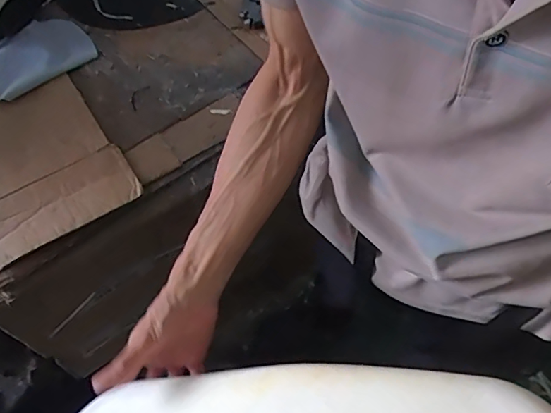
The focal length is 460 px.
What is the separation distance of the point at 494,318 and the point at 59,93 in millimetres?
773

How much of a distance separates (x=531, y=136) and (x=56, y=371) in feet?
3.14

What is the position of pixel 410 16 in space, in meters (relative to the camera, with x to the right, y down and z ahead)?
(0.079, -0.112, 0.274)

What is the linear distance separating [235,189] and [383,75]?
0.630 feet

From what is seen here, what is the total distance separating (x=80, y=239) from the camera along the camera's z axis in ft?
2.28

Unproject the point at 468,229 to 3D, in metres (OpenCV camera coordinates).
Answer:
(0.155, 0.018, 0.378)

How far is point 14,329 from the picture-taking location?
729 millimetres

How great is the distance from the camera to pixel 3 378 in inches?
35.37

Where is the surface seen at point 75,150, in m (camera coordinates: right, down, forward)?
(-0.341, -0.096, 0.753)

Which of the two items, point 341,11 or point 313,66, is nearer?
point 341,11

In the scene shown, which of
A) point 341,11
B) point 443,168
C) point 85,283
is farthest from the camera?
point 85,283

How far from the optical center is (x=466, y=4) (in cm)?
24.7

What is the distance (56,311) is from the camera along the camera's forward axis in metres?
0.76

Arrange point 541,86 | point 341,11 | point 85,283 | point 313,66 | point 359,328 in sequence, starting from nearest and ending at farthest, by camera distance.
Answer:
point 541,86 → point 341,11 → point 313,66 → point 85,283 → point 359,328

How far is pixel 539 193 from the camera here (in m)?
0.32

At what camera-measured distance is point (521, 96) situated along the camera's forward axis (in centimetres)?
27.2

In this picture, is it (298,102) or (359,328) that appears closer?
(298,102)

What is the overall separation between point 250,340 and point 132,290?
56.2 centimetres

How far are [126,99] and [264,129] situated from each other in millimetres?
465

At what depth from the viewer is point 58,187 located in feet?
2.38

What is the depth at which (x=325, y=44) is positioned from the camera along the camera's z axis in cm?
34.3

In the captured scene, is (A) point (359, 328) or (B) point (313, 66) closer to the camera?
(B) point (313, 66)

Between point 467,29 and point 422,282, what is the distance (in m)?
0.28
